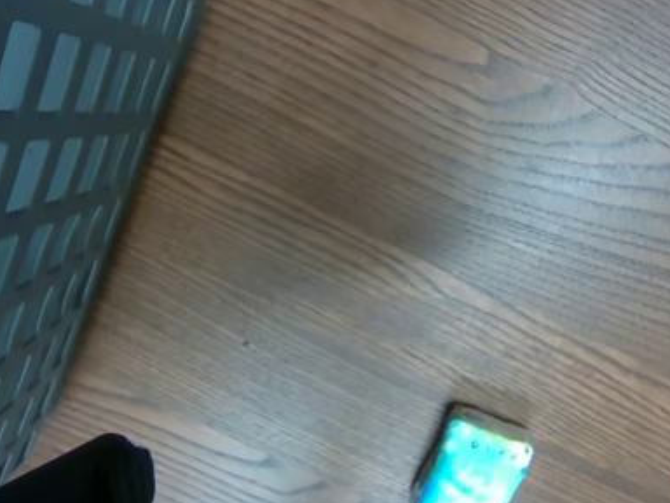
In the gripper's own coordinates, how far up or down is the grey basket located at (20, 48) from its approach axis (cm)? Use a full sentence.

To line the gripper up with the grey basket located at (20, 48) in its own frame, it must move 5.8 cm up.

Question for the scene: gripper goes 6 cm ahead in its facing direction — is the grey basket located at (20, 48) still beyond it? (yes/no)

yes

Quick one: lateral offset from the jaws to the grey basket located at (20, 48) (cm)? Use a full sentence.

Compared with the fingertips, the grey basket located at (20, 48) sits off to the side by 11.1 cm to the left.

